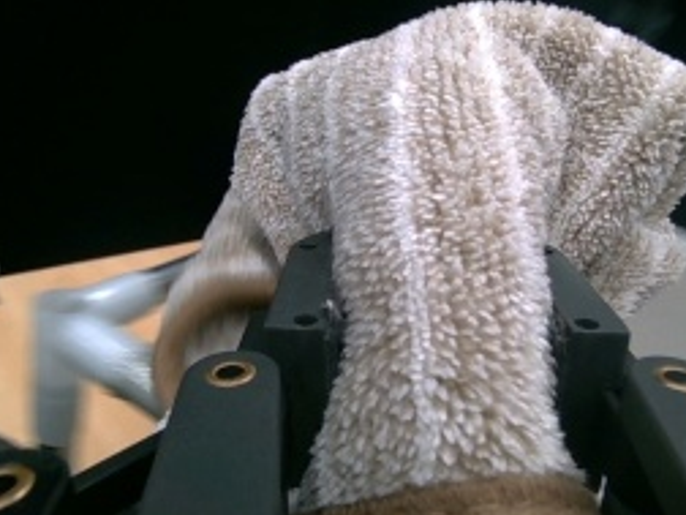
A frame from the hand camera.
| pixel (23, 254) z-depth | 1.177 m |
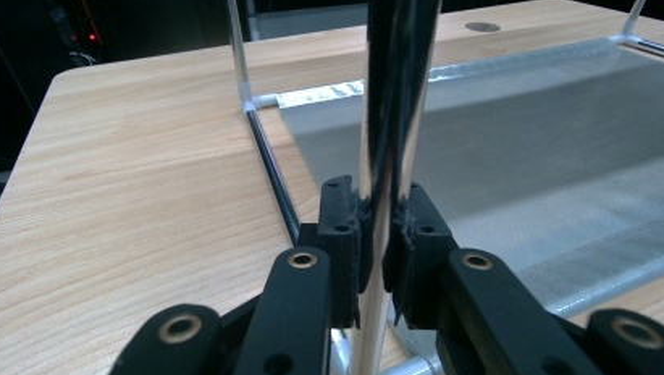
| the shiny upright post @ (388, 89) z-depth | 0.065 m |
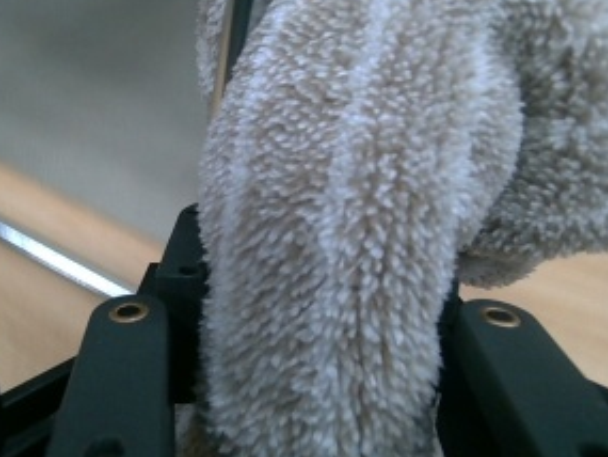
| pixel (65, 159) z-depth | 0.212 m |
